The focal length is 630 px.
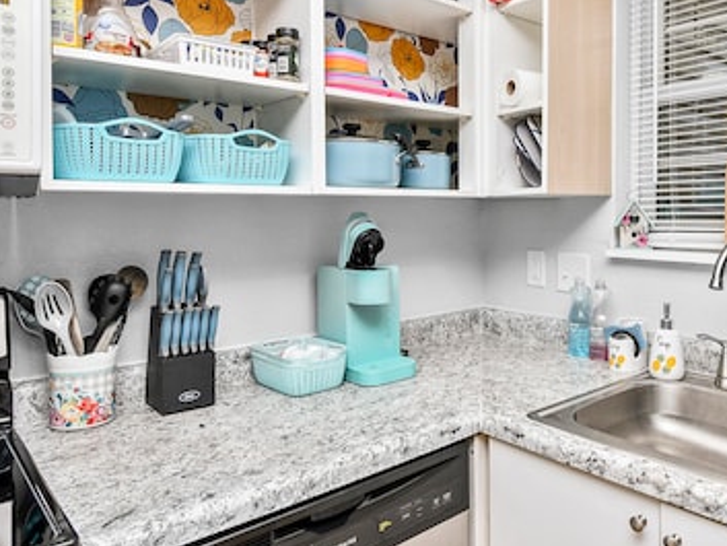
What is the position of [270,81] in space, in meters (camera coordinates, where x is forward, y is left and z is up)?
(1.39, 0.19, 0.41)

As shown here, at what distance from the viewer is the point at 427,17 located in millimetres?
1784

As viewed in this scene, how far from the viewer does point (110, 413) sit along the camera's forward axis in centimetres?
142

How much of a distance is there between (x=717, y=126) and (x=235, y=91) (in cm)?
125

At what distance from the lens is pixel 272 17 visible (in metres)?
1.58

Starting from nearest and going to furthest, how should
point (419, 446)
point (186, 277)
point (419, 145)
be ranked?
point (419, 446)
point (186, 277)
point (419, 145)

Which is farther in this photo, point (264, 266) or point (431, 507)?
point (264, 266)

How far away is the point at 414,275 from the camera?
2.02 meters

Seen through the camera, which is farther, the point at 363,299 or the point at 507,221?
the point at 507,221

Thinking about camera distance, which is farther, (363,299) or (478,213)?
(478,213)

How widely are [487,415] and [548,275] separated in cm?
77

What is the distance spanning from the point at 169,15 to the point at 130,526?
3.68 feet

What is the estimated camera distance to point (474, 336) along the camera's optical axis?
2157 millimetres

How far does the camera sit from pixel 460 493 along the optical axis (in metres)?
1.35

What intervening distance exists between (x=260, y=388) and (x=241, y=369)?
2.9 inches

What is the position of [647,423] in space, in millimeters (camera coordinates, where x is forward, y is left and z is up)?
(1495, -713, -379)

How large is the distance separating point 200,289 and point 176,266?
0.07 m

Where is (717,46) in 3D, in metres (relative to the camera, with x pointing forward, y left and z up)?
(1.55, -0.96, 0.62)

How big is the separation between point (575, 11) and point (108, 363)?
1.43 meters

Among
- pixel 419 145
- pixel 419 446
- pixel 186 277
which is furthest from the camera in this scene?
pixel 419 145

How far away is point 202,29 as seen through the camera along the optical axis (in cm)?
158

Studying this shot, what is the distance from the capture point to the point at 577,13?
1.64m

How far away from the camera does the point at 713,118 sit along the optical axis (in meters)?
1.57
